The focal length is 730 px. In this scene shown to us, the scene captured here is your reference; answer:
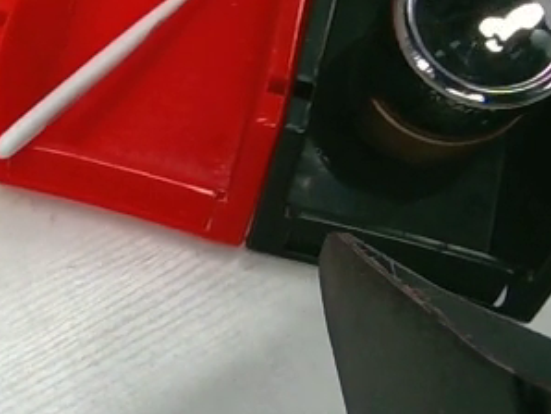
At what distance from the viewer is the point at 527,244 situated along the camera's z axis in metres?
0.317

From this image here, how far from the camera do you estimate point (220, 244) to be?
1.115ft

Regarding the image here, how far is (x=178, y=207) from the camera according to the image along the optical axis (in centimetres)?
30.3

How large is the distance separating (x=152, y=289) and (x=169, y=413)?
55 millimetres

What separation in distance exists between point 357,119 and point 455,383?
219 mm

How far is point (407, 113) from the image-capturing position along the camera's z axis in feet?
0.882

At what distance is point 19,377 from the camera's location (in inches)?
12.48

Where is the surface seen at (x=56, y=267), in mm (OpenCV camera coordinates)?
(-101, 28, 328)

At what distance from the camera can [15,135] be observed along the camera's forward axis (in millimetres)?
281

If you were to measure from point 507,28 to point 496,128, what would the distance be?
0.122 feet

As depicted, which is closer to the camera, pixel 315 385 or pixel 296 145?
pixel 296 145

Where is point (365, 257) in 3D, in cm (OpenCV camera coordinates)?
(1.5, 0.8, 12.9)

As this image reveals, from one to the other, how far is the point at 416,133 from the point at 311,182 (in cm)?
7.8

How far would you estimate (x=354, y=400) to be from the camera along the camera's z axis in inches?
5.19

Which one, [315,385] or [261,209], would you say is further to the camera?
[315,385]

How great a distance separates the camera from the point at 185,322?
331 millimetres

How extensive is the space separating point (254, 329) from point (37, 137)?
129mm

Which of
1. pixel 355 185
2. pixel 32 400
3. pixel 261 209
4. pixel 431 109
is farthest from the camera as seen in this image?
pixel 355 185

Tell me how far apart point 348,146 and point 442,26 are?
91 millimetres

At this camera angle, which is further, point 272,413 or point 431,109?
point 272,413

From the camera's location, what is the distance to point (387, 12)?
0.840ft

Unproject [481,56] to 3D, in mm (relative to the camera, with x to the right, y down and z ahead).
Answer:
(67, -50, 251)

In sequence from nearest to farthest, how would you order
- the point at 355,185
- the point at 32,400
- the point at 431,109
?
1. the point at 431,109
2. the point at 32,400
3. the point at 355,185
